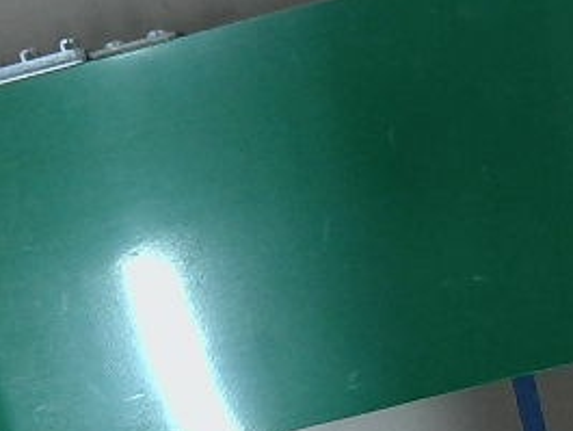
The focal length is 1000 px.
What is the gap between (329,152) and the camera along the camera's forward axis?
0.37 meters

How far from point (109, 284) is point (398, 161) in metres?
0.12

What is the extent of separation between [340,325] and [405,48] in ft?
0.34

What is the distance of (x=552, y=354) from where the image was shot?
36.5 centimetres

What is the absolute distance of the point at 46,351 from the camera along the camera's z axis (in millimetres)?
380

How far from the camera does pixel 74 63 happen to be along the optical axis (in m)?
0.37

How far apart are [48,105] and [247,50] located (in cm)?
7.4

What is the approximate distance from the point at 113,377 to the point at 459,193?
147 millimetres

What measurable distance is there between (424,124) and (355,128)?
2.5 centimetres

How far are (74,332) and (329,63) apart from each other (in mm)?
137

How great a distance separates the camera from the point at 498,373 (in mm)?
367

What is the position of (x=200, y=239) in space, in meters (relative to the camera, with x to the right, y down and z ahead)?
(-0.032, 0.009, 0.373)

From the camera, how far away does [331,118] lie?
0.37 meters

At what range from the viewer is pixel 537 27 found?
35.8 centimetres

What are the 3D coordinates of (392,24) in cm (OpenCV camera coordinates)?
(3.8, -6.8, 36.1)

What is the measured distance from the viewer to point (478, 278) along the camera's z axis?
1.202ft

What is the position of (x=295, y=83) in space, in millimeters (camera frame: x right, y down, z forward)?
(3, -47, 365)

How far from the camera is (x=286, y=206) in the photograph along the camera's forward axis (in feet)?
1.21
